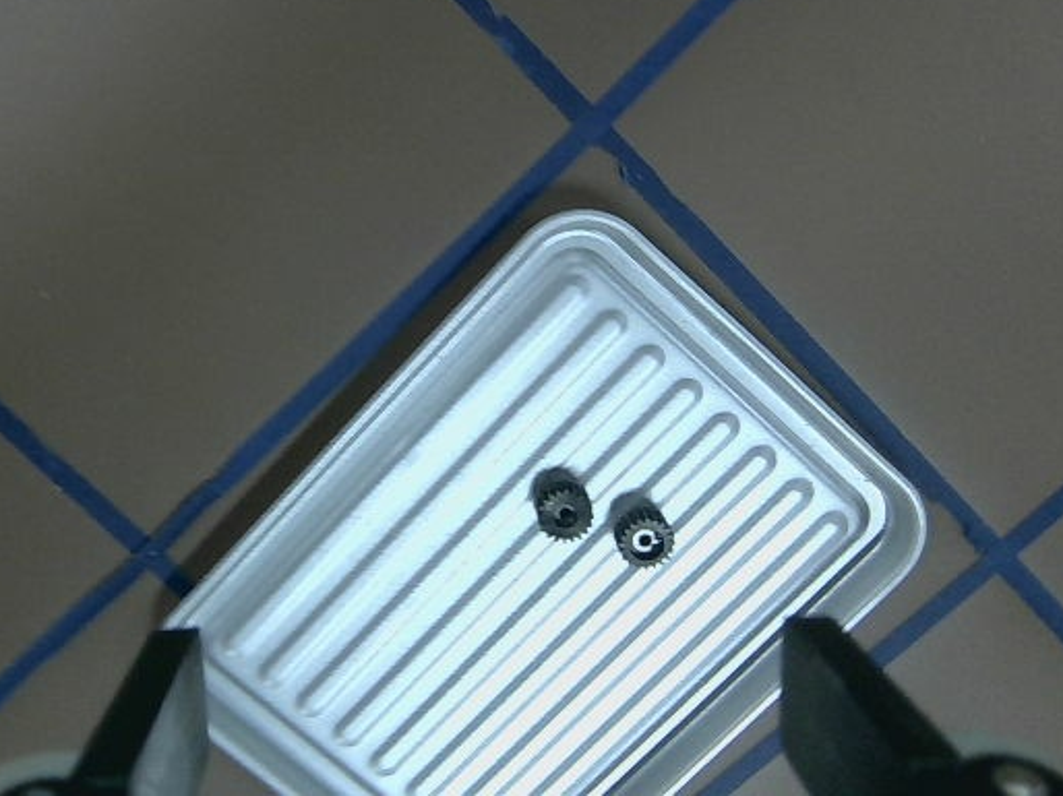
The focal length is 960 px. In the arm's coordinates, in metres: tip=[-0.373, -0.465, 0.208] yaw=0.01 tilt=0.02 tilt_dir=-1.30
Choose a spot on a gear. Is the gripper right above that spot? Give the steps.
Gear: at (644, 536)
Where the gripper would land: (448, 385)
Error right in the picture ≈ 0.074 m
Error up in the picture ≈ -0.062 m
Picture right, in the arm's axes = (cos(yaw), sin(yaw)) = (cos(0.01), sin(0.01)) = (1.000, 0.010)
Picture up, in the arm's axes = (-sin(yaw), cos(yaw)) = (-0.010, 1.000)
Move = error right × picture right + error up × picture up = 0.074 × (1.000, 0.010) + (-0.062) × (-0.010, 1.000) = (0.075, -0.061) m
Goal = tip + move = (-0.373, -0.465) + (0.075, -0.061) = (-0.298, -0.526) m
Distance to move = √(0.075² + (-0.061)²) = 0.097 m
Lined up (within 0.02 m)? 0.097 ≥ 0.02, so no
